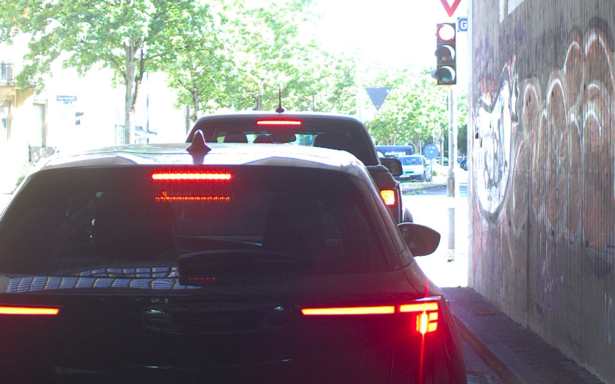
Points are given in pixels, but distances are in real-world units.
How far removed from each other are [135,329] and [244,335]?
33cm

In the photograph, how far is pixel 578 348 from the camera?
406 inches

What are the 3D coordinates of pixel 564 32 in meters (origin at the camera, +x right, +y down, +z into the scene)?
(1.86, -1.15, 10.83)

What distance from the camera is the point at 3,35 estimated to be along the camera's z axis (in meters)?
61.6

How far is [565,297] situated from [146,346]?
274 inches

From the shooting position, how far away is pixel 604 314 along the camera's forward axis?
9394 millimetres

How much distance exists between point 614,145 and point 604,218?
0.57 metres

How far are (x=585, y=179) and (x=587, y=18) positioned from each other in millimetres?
1066

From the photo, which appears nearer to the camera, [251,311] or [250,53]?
[251,311]

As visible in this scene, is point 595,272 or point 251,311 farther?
point 595,272

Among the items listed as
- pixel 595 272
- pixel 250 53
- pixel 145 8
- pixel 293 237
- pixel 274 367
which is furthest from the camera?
pixel 250 53

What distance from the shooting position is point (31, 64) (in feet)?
212

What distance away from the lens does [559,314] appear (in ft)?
36.2

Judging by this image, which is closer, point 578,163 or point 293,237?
point 293,237

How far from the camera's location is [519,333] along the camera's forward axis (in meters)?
11.9

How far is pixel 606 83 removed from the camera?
9.35 meters

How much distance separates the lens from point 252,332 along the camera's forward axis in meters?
4.28

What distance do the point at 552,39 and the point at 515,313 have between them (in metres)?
2.96

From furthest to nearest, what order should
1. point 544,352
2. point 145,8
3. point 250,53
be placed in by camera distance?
point 250,53 > point 145,8 > point 544,352

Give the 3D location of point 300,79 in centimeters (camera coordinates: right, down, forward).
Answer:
(-34, -586, 7838)

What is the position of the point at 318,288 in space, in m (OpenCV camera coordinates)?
(0.03, 0.28, 4.46)

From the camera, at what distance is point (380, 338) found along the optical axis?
4275mm

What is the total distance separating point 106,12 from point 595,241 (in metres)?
46.0
